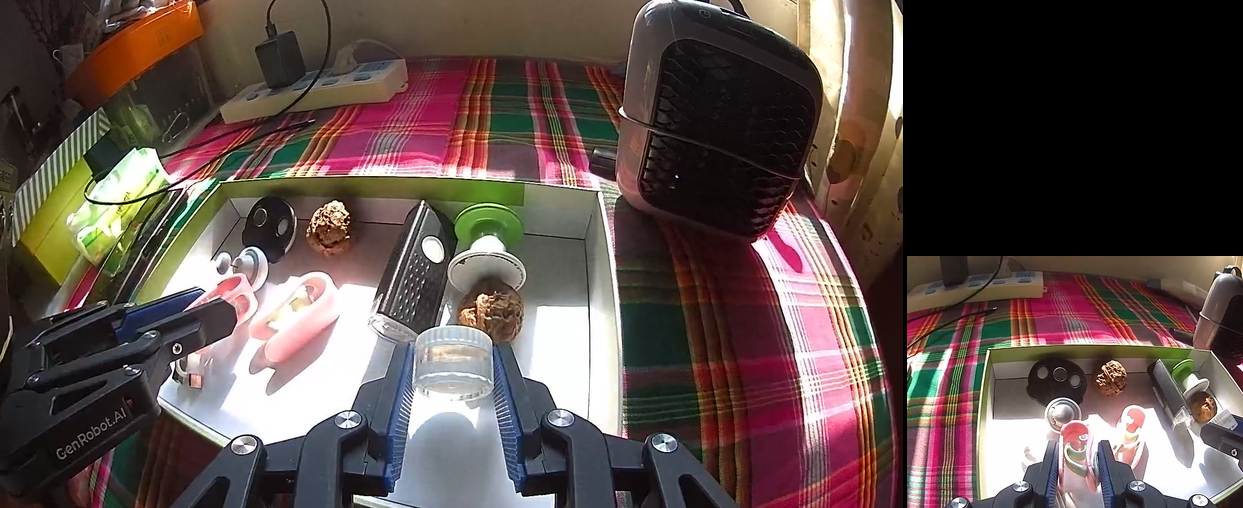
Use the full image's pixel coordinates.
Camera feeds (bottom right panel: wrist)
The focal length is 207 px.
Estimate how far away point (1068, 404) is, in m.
0.14
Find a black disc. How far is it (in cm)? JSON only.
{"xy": [1058, 377], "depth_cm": 15.6}
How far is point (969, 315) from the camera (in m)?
0.24
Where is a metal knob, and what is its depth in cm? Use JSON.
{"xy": [1062, 414], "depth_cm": 14.0}
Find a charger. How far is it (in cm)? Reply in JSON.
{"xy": [954, 265], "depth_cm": 23.7}
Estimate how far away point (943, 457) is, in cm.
12.4
